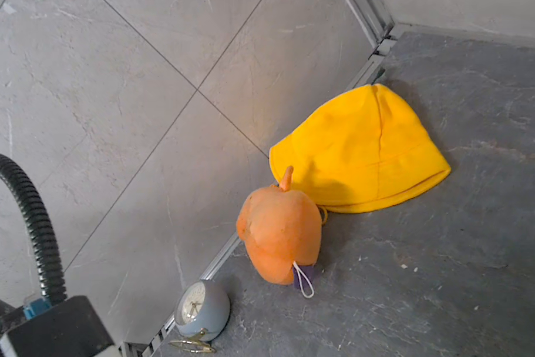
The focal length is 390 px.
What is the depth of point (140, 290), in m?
0.726
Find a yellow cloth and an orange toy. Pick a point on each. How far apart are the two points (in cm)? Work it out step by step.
Yellow cloth: pixel (364, 160), depth ≈ 52.5 cm
Orange toy: pixel (278, 222), depth ≈ 48.0 cm
Difference across the image ≈ 14.1 cm
Depth difference = 52.5 − 48.0 = 4.5 cm
Distance = √(difference across the image² + depth difference²) = √(14.1² + 4.5²) = 14.8 cm
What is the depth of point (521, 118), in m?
0.420
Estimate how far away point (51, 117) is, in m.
0.544
